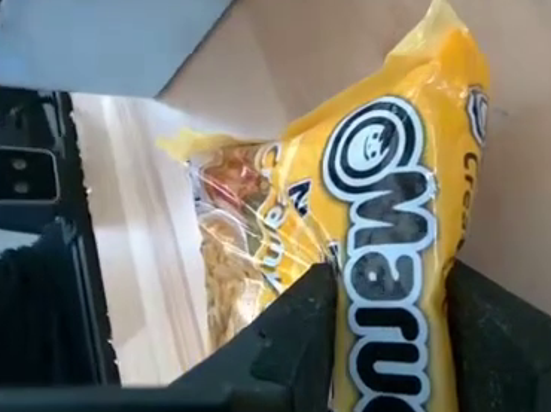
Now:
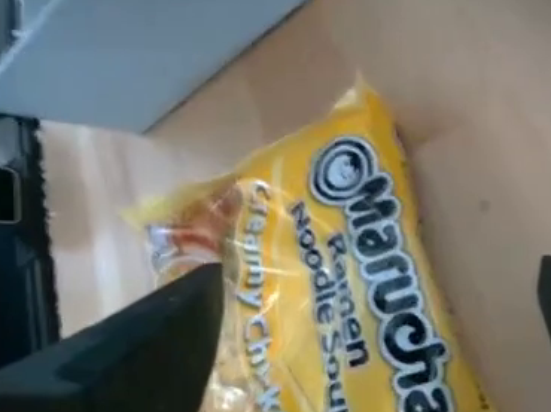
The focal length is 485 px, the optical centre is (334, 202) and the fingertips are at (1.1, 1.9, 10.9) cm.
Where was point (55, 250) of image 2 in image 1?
[95, 228]
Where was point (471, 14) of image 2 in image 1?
out of view
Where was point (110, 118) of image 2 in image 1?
[122, 81]
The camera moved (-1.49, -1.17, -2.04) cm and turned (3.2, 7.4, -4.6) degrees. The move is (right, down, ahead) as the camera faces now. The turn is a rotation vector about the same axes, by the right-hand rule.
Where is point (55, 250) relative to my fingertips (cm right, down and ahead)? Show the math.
Match in image 1: (95, 228)
Lens distortion: small
With the camera's turn undone = (95, 228) rotated by (-3.2, -7.4, 4.6) degrees = (8, 235)
Disparity in x = 8 - 55 = -47 px
Pixels from centre = 8 - 334 = -326 px
Depth = (focal length · move right - pixels from centre · move ahead) / disparity = (485 · (-1.49) - (-326) · (-2.04)) / (-47) = (-722.65 - 665.04) / (-47) = -1387.69 / (-47) = 29.5 cm
Right of the camera ≈ -17.1 cm
Down from the camera ≈ 3.0 cm
Offset = (right, down, depth) - fingertips = (-17.1, 3.0, 29.5) - (1.1, 1.9, 10.9) = (-18.2, 1.1, 18.6) cm
Is that point where the fingertips would close? no
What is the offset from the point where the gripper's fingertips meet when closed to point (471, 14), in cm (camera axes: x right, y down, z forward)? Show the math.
Match in image 1: out of view, so can't triangulate
Estimated depth ≈ 16.2 cm
Right of the camera = (x - centre x) · depth / focal length = (471 - 334) · 16.2 / 485 = 4.6 cm
Down from the camera = (y - centre y) · depth / focal length = (14 - 202) · 16.2 / 485 = -6.3 cm
Offset = (right, down, depth) - fingertips = (4.6, -6.3, 16.2) - (1.1, 1.9, 10.9) = (3.5, -8.2, 5.3) cm
Is that point where the fingertips would close? no
